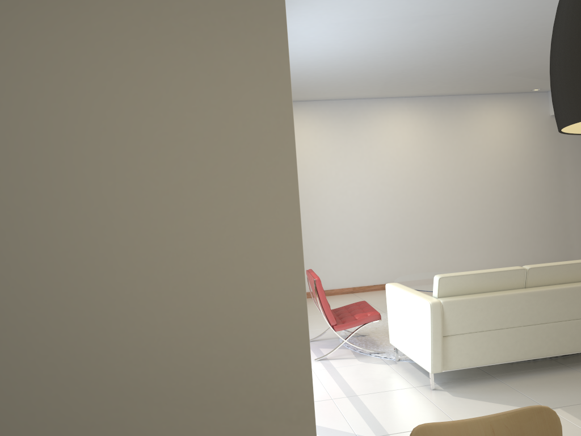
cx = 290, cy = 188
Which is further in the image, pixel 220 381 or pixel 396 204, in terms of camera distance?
pixel 396 204

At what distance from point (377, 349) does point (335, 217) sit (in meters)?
3.27

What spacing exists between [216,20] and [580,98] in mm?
1695

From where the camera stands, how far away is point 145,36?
2.10 metres

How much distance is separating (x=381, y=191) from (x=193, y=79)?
6545mm

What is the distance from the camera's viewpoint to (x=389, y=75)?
270 inches

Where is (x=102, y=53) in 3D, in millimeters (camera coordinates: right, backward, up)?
(-772, -2069, 554)

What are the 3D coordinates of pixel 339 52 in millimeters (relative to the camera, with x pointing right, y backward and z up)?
(538, -5568, 1505)

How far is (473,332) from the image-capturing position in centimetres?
402

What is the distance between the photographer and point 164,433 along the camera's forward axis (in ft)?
6.77

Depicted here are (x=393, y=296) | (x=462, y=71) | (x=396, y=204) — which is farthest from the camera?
(x=396, y=204)

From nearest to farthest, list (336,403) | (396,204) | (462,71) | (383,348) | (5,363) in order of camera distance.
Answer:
(5,363) → (336,403) → (383,348) → (462,71) → (396,204)

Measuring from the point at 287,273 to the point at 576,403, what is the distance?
2785 millimetres

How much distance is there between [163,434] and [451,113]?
769 centimetres

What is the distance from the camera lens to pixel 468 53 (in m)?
6.01

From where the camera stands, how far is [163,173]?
2.10 meters

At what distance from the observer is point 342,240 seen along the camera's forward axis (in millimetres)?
8222

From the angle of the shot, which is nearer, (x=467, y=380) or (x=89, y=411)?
(x=89, y=411)

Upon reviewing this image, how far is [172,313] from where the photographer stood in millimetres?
2083

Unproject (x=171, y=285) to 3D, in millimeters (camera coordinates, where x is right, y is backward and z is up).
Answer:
(-494, -2086, -405)

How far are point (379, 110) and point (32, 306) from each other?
7109mm

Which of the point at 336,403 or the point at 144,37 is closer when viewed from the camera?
the point at 144,37

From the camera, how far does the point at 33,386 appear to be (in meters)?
1.98
